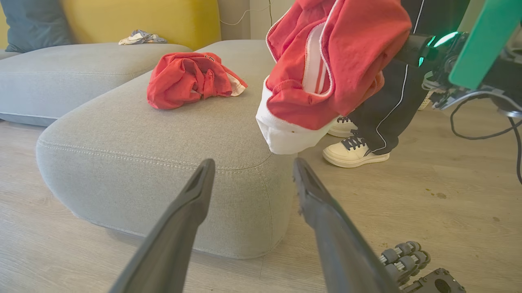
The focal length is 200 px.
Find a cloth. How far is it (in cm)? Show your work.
Location: (191, 77)
Endpoints: (189, 52), (198, 100)
Apparent size = √((198 − 189)² + (100 − 52)²) = 49 px
True size ≈ 9.7 cm
Depth = focal length × true size / apparent size = 200 × 9.7 / 49 = 39.6 cm
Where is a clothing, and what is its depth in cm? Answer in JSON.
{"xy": [383, 115], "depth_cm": 67.5}
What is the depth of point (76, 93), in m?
0.79
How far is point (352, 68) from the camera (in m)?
0.16
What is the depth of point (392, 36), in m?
0.15
